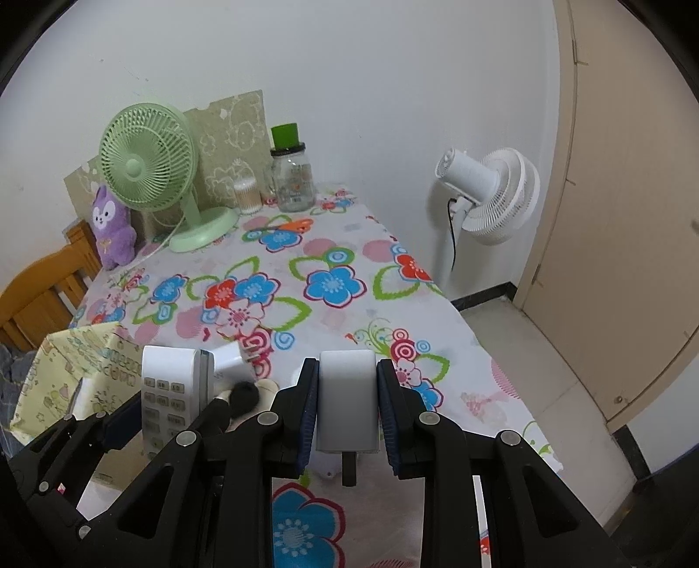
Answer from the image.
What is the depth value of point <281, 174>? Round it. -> around 19 in
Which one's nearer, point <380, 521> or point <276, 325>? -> point <380, 521>
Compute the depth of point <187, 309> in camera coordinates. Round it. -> around 13 in
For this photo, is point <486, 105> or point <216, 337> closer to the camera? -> point <216, 337>
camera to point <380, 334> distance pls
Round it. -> around 11 in
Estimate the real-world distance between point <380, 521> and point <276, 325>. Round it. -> around 9 in
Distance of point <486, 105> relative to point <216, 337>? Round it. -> around 36 in
